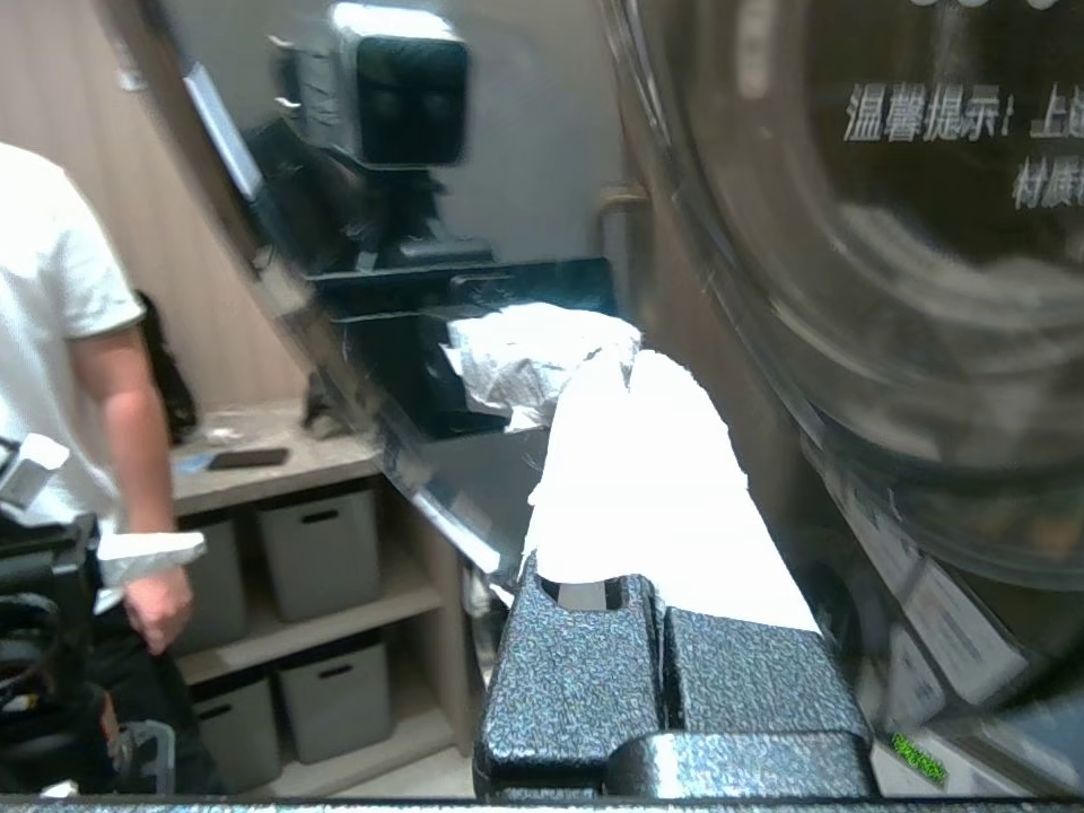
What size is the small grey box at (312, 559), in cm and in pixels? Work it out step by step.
Real size ≈ 24.4 cm
Edges: (269, 568), (378, 546)
Size in the image = √((378 − 269)² + (568 − 546)²) = 111 px
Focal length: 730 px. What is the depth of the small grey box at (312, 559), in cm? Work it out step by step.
Distance from the camera = focal length × real size ÷ size in the image = 730 × 24.4 ÷ 111 = 160.5 cm
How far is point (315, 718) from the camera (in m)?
1.825
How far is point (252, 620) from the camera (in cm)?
169.3
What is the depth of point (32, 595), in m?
0.544
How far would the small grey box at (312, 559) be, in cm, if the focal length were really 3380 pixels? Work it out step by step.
Distance from the camera = focal length × real size ÷ size in the image = 3380 × 24.4 ÷ 111 = 743.0 cm
